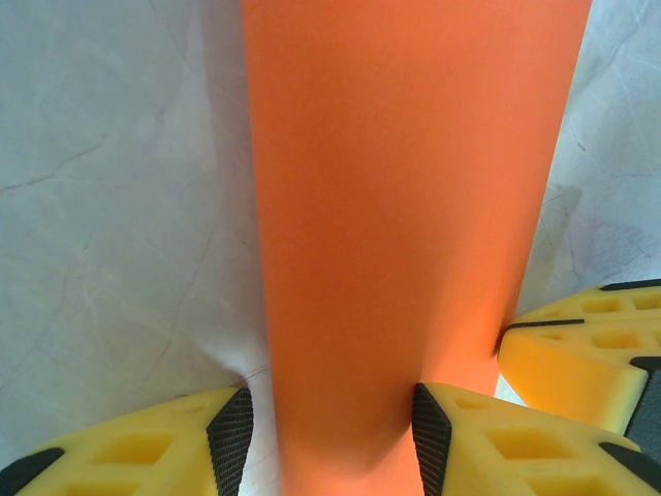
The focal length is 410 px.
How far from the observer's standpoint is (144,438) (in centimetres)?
7.0

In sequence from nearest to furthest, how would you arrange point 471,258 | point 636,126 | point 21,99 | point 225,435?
point 21,99
point 225,435
point 471,258
point 636,126

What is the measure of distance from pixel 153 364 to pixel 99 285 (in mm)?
20

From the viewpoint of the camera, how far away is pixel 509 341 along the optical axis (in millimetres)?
123

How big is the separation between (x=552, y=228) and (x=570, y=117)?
0.109 ft

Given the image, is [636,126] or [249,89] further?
[636,126]

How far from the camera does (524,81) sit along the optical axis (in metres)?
0.09

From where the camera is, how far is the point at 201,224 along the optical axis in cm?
7.1

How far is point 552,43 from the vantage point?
0.292ft

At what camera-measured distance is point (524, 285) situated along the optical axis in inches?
5.03

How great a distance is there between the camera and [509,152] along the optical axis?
9.5cm

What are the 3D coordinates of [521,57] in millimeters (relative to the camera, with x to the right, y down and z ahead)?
(41, -40, 85)

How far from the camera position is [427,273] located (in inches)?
3.75

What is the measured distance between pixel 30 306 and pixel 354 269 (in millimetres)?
56

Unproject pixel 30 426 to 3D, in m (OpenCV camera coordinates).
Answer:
(-0.052, 0.031, 0.070)

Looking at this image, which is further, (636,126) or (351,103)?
(636,126)

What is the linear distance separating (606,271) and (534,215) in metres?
0.06

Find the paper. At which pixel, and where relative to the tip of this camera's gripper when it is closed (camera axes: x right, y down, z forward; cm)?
[403,207], offset (1.5, -4.4, -0.9)
